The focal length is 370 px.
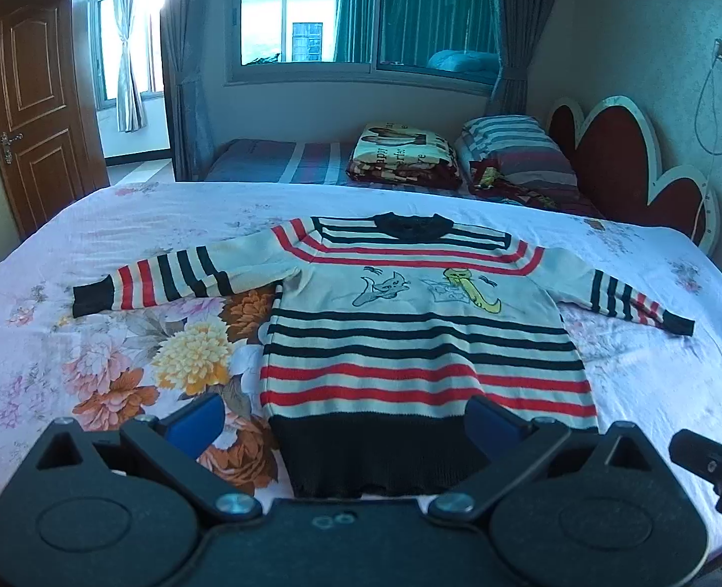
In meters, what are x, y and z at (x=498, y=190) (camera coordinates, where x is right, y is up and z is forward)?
(0.622, 0.468, 1.560)

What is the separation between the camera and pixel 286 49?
2182mm

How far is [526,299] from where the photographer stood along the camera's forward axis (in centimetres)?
56.2

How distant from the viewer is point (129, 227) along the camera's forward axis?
67.0cm

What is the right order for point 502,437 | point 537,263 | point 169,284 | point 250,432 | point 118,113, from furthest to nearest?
point 118,113 → point 537,263 → point 169,284 → point 250,432 → point 502,437

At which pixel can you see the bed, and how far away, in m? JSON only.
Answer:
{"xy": [31, 369], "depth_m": 0.357}

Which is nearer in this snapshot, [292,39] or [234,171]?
[234,171]

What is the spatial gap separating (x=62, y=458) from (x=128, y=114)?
4.140m

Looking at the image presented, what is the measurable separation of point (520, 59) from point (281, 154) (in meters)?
1.514

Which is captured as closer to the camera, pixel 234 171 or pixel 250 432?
pixel 250 432

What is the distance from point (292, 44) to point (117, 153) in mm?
2373

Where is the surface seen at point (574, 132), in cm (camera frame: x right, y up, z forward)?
(121.6, 91.9, 171.3)

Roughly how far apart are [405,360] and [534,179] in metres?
1.441

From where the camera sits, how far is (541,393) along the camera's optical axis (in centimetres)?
41.5

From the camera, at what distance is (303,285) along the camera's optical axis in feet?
1.773

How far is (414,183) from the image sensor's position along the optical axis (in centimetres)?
158.9

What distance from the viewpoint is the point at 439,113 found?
2001mm

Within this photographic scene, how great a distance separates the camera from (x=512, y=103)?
1.907m
